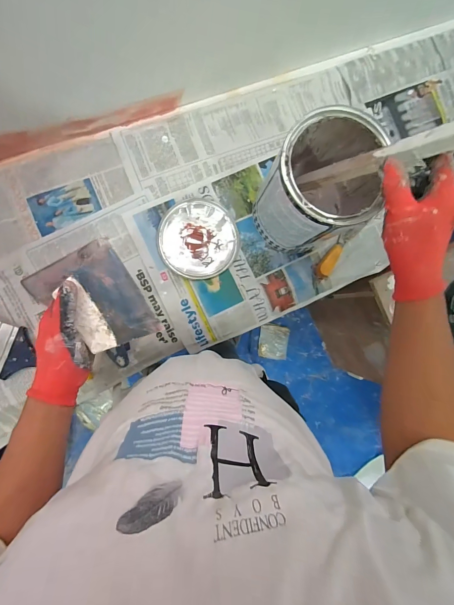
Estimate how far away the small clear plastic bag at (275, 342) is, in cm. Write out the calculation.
Edge pixels: (273, 324), (273, 360)
Physical size ~ 18.0 cm
Size in pixels = 360 - 324 = 36 px
Focal length ~ 290 px
Distance from the camera = focal length * physical size / size in pixels = 290 * 18.0 / 36 = 145.0 cm
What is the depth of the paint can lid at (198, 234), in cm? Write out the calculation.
Edge pixels: (157, 239), (239, 239)
Physical size ~ 16.0 cm
Size in pixels = 239 - 157 = 82 px
Distance from the camera = focal length * physical size / size in pixels = 290 * 16.0 / 82 = 56.6 cm
